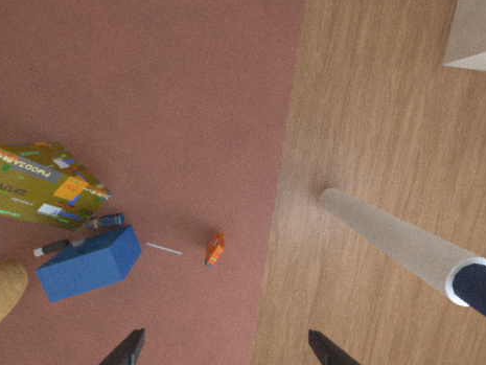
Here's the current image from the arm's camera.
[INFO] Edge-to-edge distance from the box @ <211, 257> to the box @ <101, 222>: 0.14 meters
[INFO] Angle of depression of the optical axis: 80°
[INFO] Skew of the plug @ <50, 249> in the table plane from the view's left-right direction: 17°
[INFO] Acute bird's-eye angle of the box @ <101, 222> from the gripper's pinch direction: 10°
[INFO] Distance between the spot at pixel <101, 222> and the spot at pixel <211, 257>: 0.18 meters
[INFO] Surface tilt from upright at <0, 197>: 39°
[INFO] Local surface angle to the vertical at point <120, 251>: 0°
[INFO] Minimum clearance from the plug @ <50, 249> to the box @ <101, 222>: 0.05 meters
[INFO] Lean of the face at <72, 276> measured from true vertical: 90°
